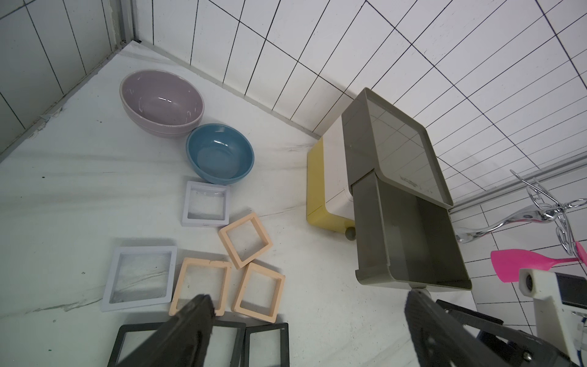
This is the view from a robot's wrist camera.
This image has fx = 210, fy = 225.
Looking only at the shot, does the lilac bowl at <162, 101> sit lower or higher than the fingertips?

In the shot, the lilac bowl at <162, 101> appears higher than the fingertips.

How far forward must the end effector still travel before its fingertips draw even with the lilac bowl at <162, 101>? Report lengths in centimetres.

In the gripper's forward direction, the gap from the tips to the lilac bowl at <162, 101> measures 34.9 cm.

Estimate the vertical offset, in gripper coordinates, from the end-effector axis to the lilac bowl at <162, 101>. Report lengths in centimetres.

The up/down move of the end effector in its own frame that lines it up with the lilac bowl at <162, 101> is 4.4 cm up.

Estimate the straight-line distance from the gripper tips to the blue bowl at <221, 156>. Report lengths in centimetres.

Right now, the blue bowl at <221, 156> is 37.2 cm from the gripper tips.

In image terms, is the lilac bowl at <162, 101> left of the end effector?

Yes

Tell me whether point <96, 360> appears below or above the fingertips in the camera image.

In the camera image, point <96, 360> is below the fingertips.

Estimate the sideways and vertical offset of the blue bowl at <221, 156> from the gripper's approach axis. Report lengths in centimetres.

The in-plane displacement from the gripper axis to the blue bowl at <221, 156> amounts to 16.3 cm left and 5.2 cm down.

